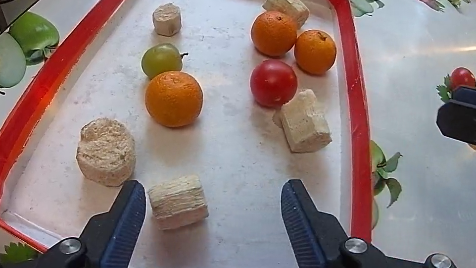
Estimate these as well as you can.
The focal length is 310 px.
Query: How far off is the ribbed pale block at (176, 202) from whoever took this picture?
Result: About 14.0 centimetres.
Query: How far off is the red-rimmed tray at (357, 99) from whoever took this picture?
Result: About 19.7 centimetres.
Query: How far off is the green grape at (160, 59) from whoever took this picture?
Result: About 20.0 centimetres.
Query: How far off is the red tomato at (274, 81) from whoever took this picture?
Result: About 19.2 centimetres.
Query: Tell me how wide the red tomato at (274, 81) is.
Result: About 3.2 centimetres.
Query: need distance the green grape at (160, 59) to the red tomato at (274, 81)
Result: About 7.6 centimetres.
